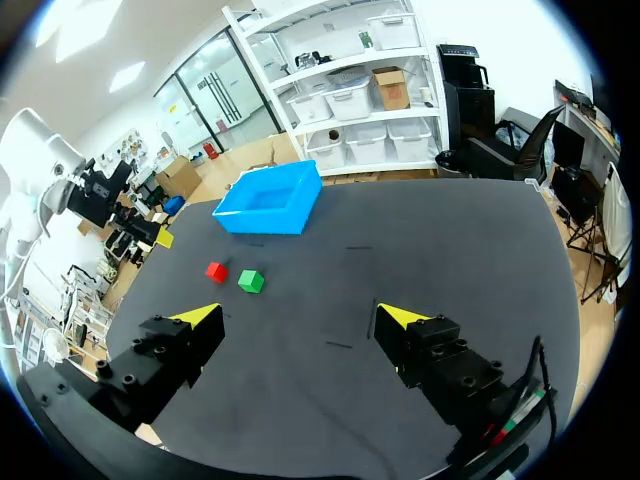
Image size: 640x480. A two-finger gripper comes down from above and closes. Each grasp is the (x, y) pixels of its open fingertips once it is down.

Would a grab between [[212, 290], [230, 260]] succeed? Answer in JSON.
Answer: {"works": true}

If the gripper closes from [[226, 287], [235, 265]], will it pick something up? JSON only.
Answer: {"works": false, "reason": "misses"}

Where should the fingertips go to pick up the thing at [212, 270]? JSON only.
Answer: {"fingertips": [[212, 290], [228, 260]]}

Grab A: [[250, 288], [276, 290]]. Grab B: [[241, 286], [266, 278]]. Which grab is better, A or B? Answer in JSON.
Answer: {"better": "B", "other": "finger_hits_object"}

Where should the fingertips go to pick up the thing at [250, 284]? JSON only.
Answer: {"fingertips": [[246, 298], [259, 269]]}

